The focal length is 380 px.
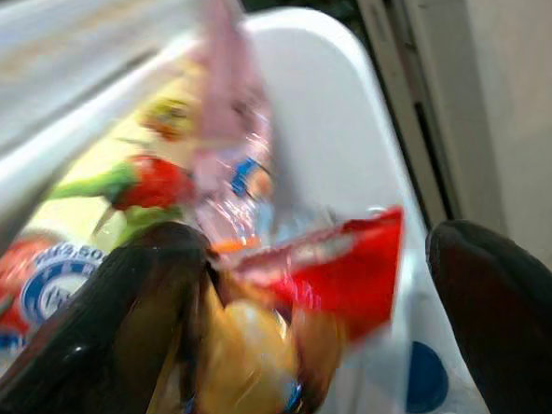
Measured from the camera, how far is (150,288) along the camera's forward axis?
7.1 cm

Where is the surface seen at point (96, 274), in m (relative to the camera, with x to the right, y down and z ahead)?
(-0.033, 0.013, 0.070)

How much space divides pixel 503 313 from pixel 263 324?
0.168ft

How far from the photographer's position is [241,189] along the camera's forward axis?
120 millimetres

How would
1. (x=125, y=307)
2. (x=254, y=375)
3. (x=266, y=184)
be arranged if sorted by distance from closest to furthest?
1. (x=125, y=307)
2. (x=254, y=375)
3. (x=266, y=184)

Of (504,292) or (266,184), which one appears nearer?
(504,292)

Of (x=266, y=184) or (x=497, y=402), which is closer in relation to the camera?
(x=497, y=402)

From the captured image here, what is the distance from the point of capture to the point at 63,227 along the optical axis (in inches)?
4.05

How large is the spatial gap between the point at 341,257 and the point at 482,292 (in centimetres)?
3.1

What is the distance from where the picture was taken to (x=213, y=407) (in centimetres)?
8.9

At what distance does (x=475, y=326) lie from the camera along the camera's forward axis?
0.257 feet

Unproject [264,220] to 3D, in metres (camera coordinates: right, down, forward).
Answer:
(-0.004, 0.004, 0.116)

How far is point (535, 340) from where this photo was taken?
0.063 metres

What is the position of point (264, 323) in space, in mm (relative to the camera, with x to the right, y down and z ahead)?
(-3, 28, 93)

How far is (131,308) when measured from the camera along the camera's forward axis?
6.5cm

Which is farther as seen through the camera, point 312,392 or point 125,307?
point 312,392

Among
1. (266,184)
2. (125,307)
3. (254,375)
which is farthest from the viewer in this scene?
(266,184)

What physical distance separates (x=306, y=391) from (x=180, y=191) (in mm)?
66

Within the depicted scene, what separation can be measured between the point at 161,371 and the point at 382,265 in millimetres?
56

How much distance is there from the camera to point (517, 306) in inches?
2.62

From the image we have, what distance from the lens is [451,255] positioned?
3.45 inches

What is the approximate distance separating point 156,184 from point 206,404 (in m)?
0.063

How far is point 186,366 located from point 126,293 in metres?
0.032
